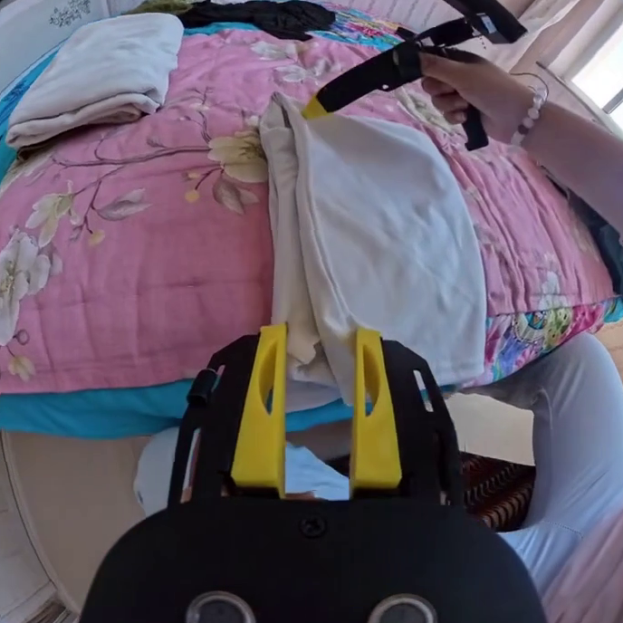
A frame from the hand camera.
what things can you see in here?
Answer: a bed with pink floral bedding, folded pale cloths, a dark cloth, two black and yellow grippers, and a person's arm with a beaded bracelet.
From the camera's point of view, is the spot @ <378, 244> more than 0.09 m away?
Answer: Yes.
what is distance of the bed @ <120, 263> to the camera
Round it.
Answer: About 0.17 m.
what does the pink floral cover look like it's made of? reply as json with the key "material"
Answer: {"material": "fabric"}
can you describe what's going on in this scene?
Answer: a black gripper with yellow tips is at the edge of a bed, right by a folded white cloth. a person's hand on the right holds another black, yellow-tipped gripper at the far end of the cloth. another pale folded cloth sits on the pink floral bedding to the left.
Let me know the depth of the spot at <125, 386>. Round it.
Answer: About 0.17 m.
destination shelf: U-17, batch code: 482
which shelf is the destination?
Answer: shelf U-17
